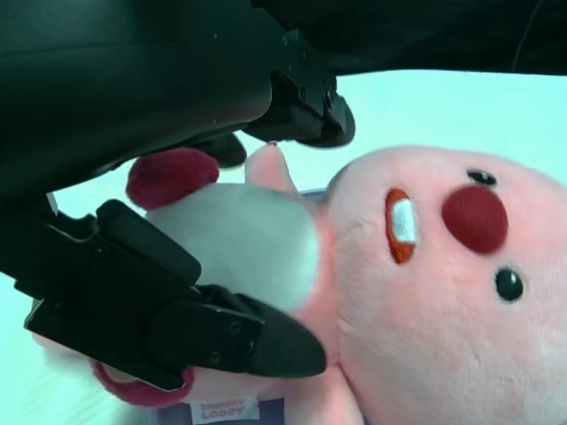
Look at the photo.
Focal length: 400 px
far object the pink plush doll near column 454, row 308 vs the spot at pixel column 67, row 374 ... spot at pixel column 67, row 374
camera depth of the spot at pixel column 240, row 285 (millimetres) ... 122
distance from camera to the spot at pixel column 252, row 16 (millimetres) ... 85
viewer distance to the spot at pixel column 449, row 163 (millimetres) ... 135
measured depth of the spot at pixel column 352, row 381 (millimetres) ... 130
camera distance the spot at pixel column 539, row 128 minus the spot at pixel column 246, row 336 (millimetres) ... 248
